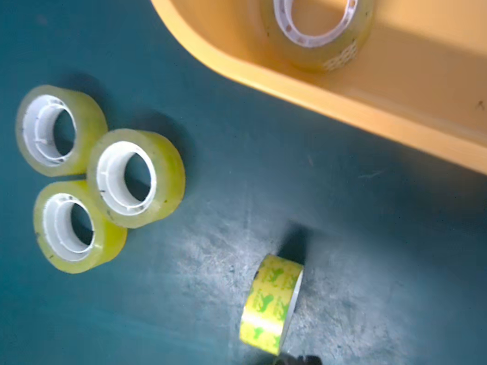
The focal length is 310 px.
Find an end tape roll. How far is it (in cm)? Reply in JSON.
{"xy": [270, 305], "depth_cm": 12.8}
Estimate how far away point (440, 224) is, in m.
0.146
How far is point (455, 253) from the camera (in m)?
0.147
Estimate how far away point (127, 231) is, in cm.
18.1
